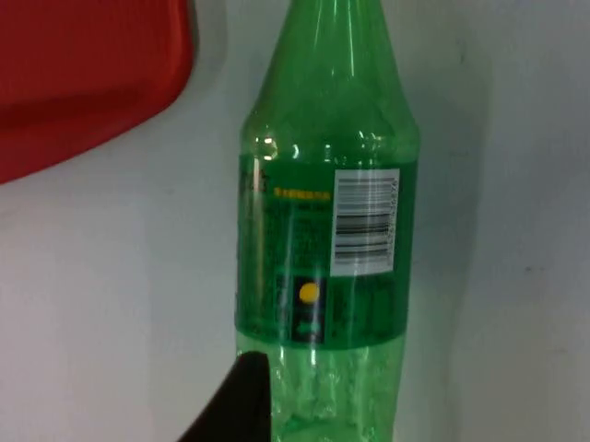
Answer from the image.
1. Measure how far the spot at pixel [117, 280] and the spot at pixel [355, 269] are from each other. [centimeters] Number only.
12.1
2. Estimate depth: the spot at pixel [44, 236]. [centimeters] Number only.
24.9
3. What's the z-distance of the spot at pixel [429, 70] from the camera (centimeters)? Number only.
21.7
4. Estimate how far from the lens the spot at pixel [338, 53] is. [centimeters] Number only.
17.6
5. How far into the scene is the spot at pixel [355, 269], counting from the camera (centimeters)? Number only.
17.6
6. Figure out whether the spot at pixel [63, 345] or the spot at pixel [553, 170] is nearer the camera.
spot at pixel [553, 170]
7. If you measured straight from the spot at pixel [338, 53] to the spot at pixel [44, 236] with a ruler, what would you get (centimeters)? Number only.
15.4
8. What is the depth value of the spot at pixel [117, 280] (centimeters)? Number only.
24.8
